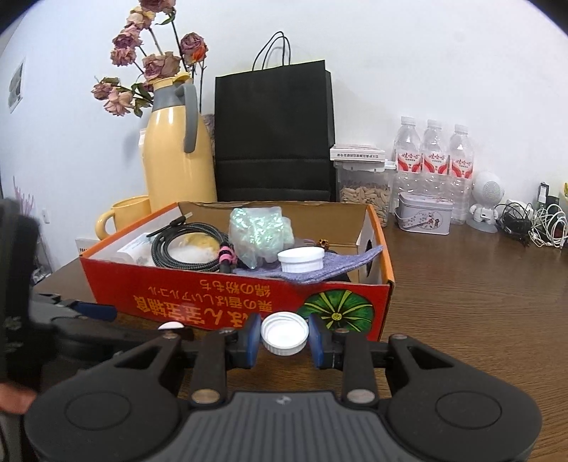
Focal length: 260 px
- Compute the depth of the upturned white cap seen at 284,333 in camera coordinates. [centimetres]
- 12.2 cm.
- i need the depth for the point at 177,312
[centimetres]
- 22.9 cm.
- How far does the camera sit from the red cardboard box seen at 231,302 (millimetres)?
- 206 mm.
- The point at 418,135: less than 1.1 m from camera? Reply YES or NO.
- YES.
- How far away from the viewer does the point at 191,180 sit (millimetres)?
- 442 mm.
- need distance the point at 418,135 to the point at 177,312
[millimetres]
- 561 mm.
